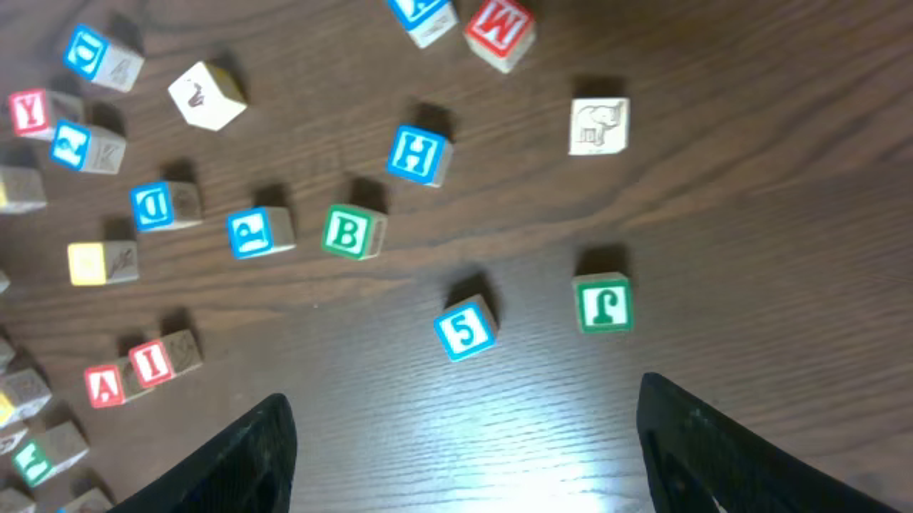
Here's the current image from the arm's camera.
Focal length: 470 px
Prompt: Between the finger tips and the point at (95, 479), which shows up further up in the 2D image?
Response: the finger tips

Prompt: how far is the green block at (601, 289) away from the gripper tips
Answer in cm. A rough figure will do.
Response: ~20 cm

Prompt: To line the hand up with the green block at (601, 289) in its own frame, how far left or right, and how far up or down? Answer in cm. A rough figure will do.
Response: 9 cm to the right / 6 cm down

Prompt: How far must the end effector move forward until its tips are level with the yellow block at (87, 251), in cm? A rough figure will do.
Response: ~23 cm

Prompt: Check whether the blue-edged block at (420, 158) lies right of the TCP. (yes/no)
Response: no

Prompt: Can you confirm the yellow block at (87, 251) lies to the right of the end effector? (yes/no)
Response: no

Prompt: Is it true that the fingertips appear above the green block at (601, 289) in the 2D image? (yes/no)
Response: no

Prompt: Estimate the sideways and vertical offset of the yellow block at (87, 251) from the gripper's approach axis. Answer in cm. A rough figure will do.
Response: 27 cm to the left / 6 cm down

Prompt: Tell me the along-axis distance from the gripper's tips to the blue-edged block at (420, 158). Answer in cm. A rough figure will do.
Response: ~21 cm

